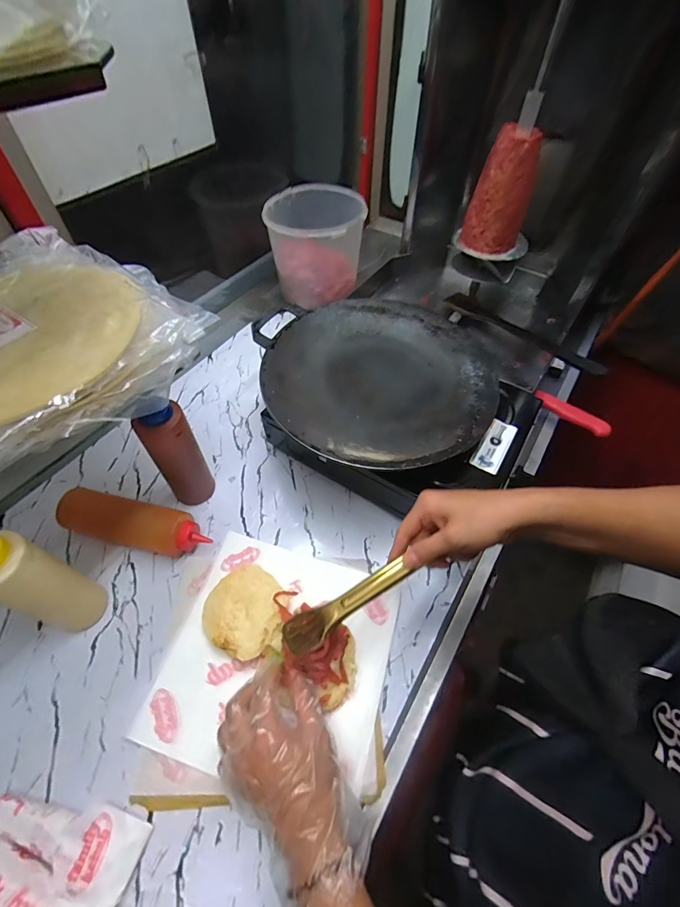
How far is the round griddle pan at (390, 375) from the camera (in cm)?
56.4
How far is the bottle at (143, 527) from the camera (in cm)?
54.2
